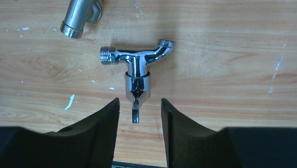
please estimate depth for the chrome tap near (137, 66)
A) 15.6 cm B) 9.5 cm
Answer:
A
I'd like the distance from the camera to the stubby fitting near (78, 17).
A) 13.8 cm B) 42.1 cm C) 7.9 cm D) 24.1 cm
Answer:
A
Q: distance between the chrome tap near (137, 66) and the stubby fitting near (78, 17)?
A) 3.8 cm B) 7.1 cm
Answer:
B
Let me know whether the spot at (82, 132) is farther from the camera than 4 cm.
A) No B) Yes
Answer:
B
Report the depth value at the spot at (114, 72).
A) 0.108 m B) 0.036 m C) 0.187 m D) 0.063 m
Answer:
C
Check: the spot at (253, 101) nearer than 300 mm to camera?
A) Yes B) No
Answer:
A
